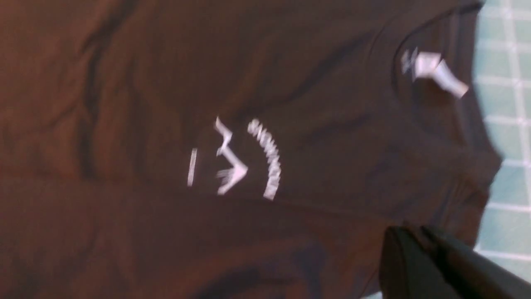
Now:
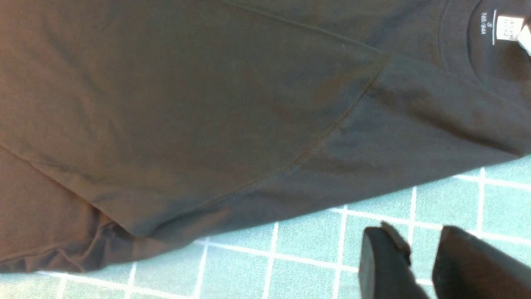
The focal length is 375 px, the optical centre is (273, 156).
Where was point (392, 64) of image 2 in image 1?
[328, 100]
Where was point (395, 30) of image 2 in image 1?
[329, 71]
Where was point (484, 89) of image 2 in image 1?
[408, 119]
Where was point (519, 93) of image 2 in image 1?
[438, 122]
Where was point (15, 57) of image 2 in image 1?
out of view
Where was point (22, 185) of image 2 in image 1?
out of view
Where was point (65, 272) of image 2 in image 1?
out of view
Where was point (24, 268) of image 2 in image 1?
out of view
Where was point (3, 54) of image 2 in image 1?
out of view
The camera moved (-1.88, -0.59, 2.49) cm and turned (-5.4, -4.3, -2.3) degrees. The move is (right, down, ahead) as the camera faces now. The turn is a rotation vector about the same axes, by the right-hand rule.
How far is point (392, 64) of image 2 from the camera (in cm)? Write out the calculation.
Match in image 1: (328, 100)
Lens distortion: small
Corrected for the turn = (328, 100) rotated by (5.4, 4.3, 2.3) degrees = (361, 65)
Parallax in x = 361 - 392 = -31 px
Pixels from centre = 361 - 273 = 88 px
Depth = (focal length * move right - pixels from centre * move ahead) / parallax = (375 * (-1.88) - 88 * 2.49) / (-31) = (-705 - 219.12) / (-31) = -924.12 / (-31) = 29.8 cm
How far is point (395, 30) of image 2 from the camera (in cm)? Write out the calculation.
Match in image 1: (329, 71)
Lens distortion: small
Corrected for the turn = (329, 71) rotated by (5.4, 4.3, 2.3) degrees = (364, 34)
Parallax in x = 364 - 395 = -31 px
Pixels from centre = 364 - 273 = 91 px
Depth = (focal length * move right - pixels from centre * move ahead) / parallax = (375 * (-1.88) - 91 * 2.49) / (-31) = (-705 - 226.59) / (-31) = -931.59 / (-31) = 30.1 cm
